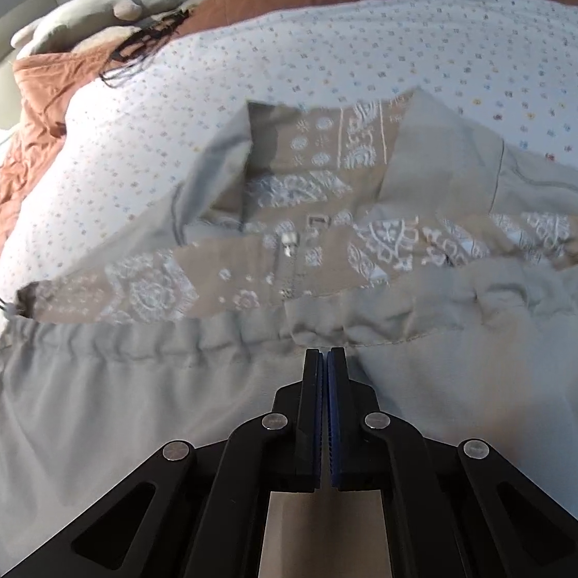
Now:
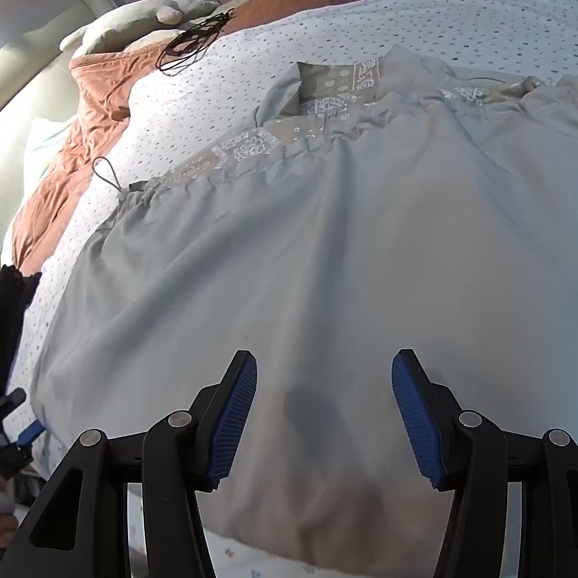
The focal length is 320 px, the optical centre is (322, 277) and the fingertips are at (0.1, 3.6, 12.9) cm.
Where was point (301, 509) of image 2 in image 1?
out of view
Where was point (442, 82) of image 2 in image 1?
[503, 189]
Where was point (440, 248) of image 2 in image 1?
out of view
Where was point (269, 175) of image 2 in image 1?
[178, 381]
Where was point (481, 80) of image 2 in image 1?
[561, 192]
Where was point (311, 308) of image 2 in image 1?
out of view
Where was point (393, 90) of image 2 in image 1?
[415, 205]
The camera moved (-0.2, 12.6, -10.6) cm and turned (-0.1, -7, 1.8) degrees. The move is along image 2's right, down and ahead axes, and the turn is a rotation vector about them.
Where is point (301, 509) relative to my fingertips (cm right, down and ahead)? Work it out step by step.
Match in image 1: out of view, so can't triangulate
Depth ≈ 11.0 cm
Right of the camera ≈ -0.9 cm
Down from the camera ≈ 9.9 cm
Offset = (right, down, depth) − fingertips = (-0.9, 9.9, 11.0) − (0.1, 3.6, 12.9) = (-1.0, 6.3, -1.9) cm
Between the fingers? no
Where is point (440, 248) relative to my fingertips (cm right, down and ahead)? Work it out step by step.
Match in image 1: out of view, so can't triangulate
Depth ≈ 15.3 cm
Right of the camera ≈ 5.9 cm
Down from the camera ≈ -1.4 cm
Offset = (right, down, depth) − fingertips = (5.9, -1.4, 15.3) − (0.1, 3.6, 12.9) = (5.8, -5.0, 2.4) cm
Between the fingers? no
